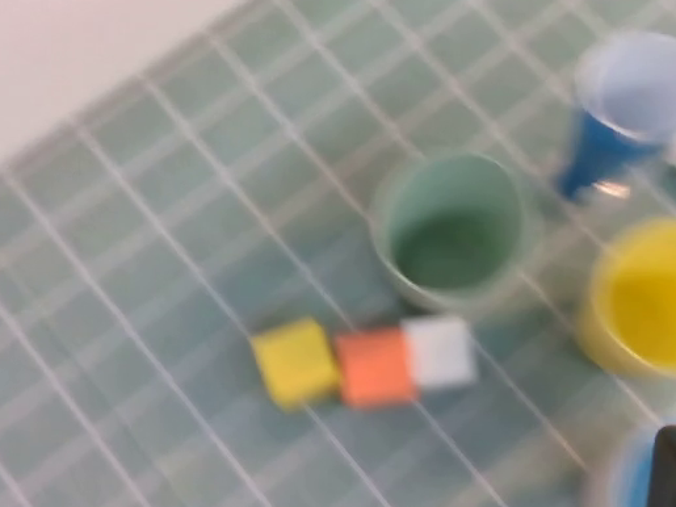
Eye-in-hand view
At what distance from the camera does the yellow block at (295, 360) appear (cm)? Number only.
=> 41.6
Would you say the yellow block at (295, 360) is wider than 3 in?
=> no
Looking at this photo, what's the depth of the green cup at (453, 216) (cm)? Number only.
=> 46.0
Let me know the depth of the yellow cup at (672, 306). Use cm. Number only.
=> 44.7
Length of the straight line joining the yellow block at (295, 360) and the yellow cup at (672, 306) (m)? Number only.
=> 0.210
